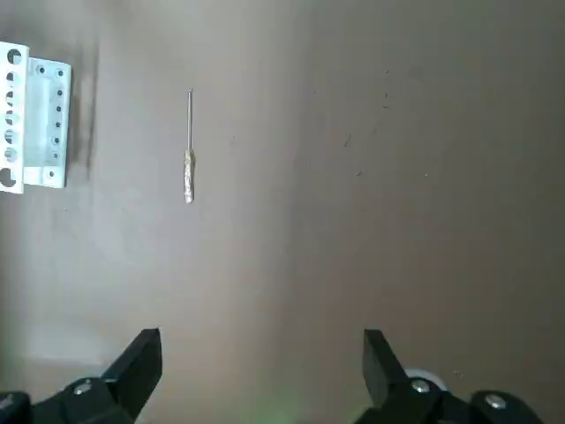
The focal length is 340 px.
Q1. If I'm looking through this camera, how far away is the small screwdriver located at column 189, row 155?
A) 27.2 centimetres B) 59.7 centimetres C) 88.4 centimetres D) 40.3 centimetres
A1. B) 59.7 centimetres

